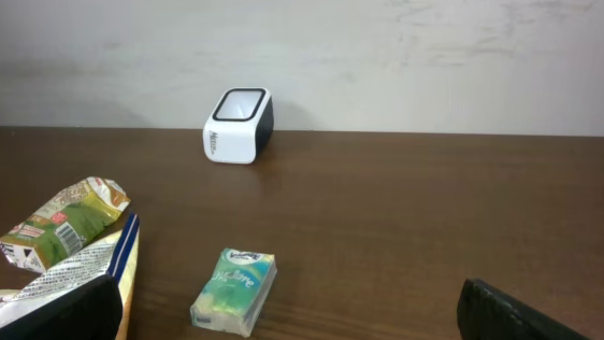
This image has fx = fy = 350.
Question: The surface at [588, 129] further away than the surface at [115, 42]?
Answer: no

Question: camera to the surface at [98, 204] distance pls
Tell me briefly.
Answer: About 427 millimeters.

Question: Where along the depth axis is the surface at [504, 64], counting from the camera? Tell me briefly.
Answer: It's 525 millimeters away.

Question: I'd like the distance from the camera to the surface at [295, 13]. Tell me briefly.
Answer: 558 millimeters from the camera.

